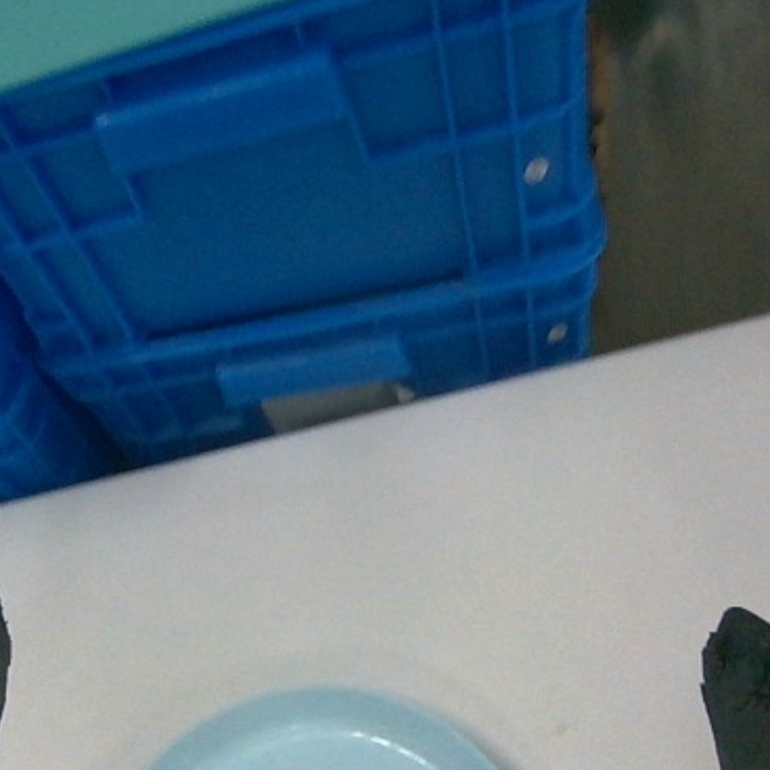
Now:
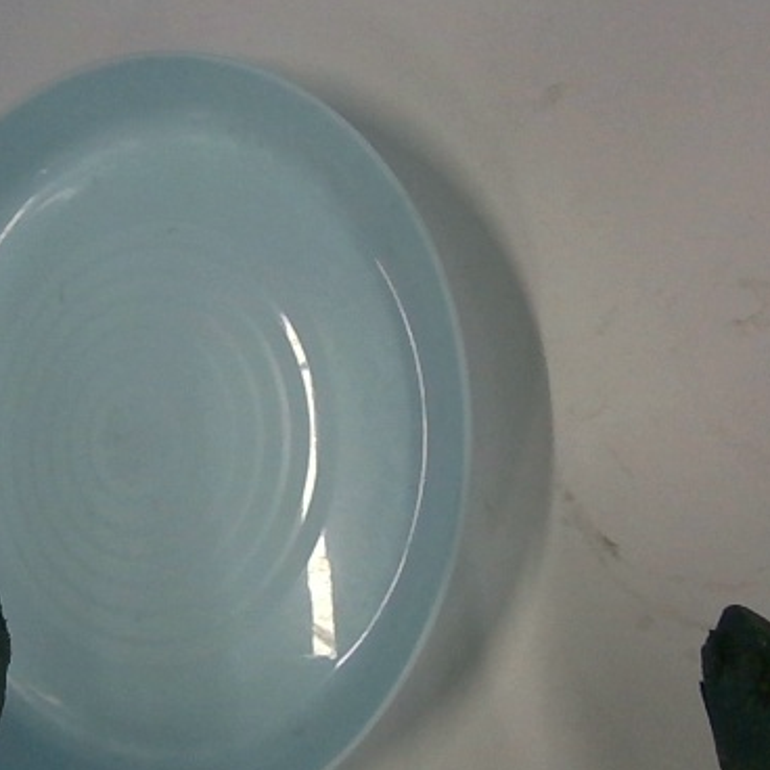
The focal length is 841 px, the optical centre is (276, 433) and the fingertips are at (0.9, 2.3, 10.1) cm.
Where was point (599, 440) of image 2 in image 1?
out of view
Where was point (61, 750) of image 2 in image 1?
out of view
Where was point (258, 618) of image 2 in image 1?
out of view
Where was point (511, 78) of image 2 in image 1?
[536, 716]
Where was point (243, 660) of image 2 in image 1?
out of view
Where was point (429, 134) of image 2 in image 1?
[495, 742]
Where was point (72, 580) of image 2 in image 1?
out of view
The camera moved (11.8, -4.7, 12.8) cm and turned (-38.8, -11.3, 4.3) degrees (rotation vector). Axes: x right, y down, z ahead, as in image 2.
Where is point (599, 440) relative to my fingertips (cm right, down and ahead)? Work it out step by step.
Match in image 1: out of view, so can't triangulate
Depth by eye ≈ 15.9 cm
Right of the camera = (x - centre x) * depth / focal length = (599 - 276) * 15.9 / 841 = 6.1 cm
Down from the camera = (y - centre y) * depth / focal length = (440 - 433) * 15.9 / 841 = 0.1 cm
From the fingertips = (right, down, depth) - fingertips = (6.1, 0.1, 15.9) - (0.9, 2.3, 10.1) = (5.2, -2.2, 5.8) cm
Would the fingertips close on that exact spot? no
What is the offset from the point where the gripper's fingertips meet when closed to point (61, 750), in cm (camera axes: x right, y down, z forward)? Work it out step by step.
Match in image 1: out of view, so can't triangulate
Depth by eye ≈ 20.8 cm
Right of the camera = (x - centre x) * depth / focal length = (61 - 276) * 20.8 / 841 = -5.3 cm
Down from the camera = (y - centre y) * depth / focal length = (750 - 433) * 20.8 / 841 = 7.8 cm
From the fingertips = (right, down, depth) - fingertips = (-5.3, 7.8, 20.8) - (0.9, 2.3, 10.1) = (-6.2, 5.5, 10.7) cm
Would the fingertips close on that exact spot? no
